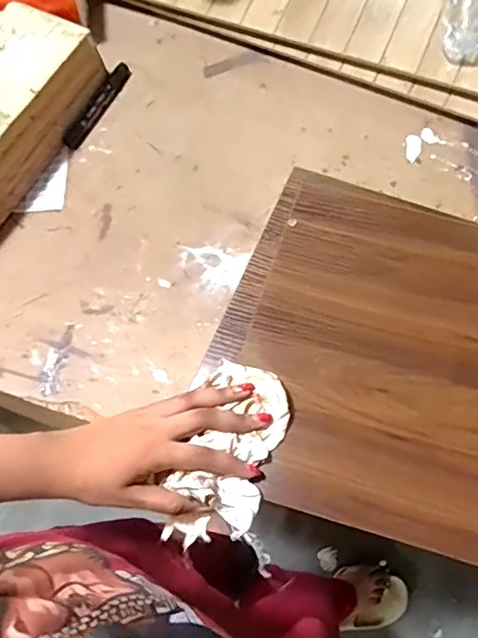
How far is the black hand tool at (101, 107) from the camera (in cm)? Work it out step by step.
Opposite edges: (127, 65), (66, 148)
Physical size across the line of sight ≈ 12.4 cm
Apparent size = √((127 - 66)² + (148 - 65)²) = 103 px
Focal length ≈ 520 px
Distance from the camera = focal length · physical size / apparent size = 520 · 12.4 / 103 = 62.6 cm
